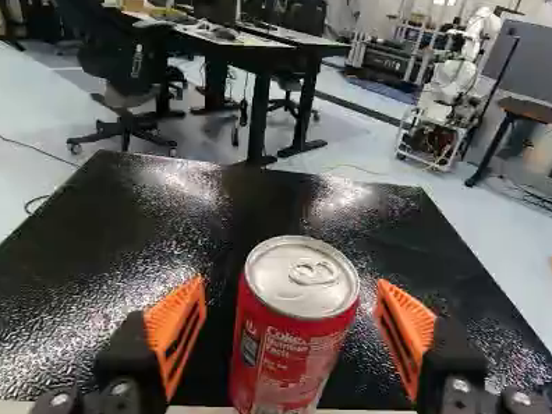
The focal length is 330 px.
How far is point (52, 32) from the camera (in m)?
4.374
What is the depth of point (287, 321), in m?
0.137
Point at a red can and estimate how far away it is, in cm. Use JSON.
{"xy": [292, 364], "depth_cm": 15.1}
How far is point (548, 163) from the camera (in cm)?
283.9
